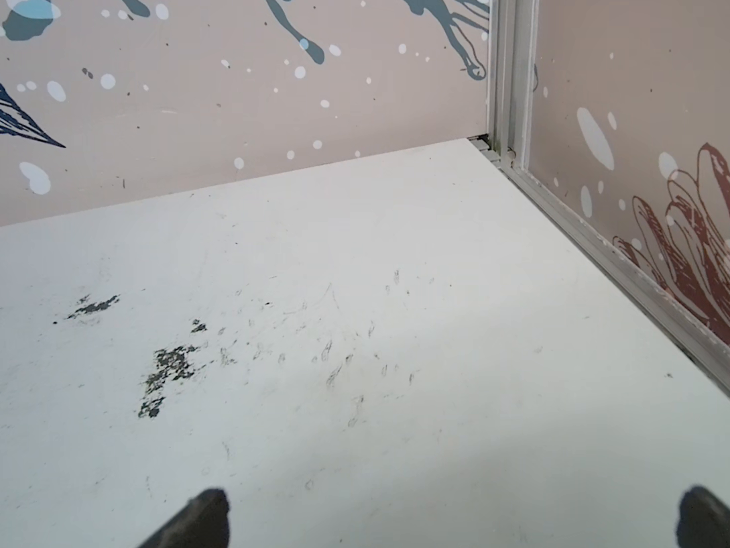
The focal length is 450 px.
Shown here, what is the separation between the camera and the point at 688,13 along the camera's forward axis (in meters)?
0.24

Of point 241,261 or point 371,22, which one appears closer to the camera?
point 241,261

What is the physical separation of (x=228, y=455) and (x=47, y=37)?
36.0 cm

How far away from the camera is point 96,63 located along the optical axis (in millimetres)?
426

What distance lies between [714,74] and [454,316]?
0.21 meters

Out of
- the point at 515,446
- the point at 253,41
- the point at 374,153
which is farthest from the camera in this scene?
the point at 374,153

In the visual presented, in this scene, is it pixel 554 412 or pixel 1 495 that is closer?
pixel 554 412

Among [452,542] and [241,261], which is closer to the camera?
[452,542]

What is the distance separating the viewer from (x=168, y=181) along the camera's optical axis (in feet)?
1.59

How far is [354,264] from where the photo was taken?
34.4 centimetres

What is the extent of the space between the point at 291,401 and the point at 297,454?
3.1 centimetres

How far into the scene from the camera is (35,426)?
0.28 metres

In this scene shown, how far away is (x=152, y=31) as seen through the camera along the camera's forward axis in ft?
1.38

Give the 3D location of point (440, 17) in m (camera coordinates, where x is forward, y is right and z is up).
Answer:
(0.447, 0.079, 0.246)

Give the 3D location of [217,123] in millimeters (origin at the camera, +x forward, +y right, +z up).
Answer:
(467, -137, 136)

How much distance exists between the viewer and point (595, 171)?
37.6 cm

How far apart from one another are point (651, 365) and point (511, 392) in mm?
84

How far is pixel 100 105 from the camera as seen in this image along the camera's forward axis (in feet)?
1.45

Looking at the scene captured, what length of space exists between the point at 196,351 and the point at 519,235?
0.773ft

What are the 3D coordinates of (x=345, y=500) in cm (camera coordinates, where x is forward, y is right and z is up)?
(21.5, -0.7, -9.5)

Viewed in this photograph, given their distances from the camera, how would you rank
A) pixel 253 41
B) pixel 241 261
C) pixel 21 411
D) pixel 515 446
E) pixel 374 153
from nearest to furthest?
pixel 515 446 → pixel 21 411 → pixel 241 261 → pixel 253 41 → pixel 374 153

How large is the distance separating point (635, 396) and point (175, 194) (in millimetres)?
417

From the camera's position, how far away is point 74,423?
0.899 ft
